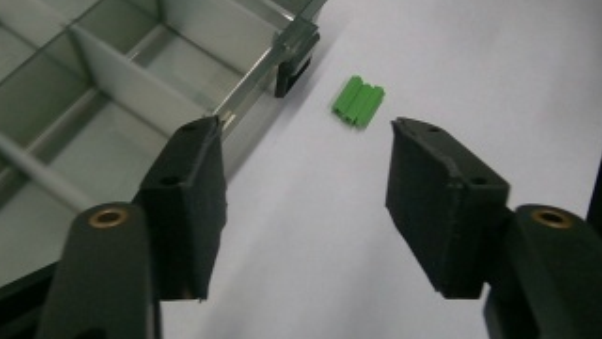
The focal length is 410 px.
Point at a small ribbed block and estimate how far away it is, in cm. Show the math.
Pixel: (360, 102)
Opposite edges: (340, 92), (375, 112)
Span in pixels = sqrt((375 - 340)^2 + (112 - 92)^2) = 40 px
True span ≈ 2.0 cm
Distance from the camera = focal length * true span / span in pixels = 410 * 2.0 / 40 = 20.5 cm
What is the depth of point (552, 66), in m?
0.247
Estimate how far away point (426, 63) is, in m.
0.229
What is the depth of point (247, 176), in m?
0.185
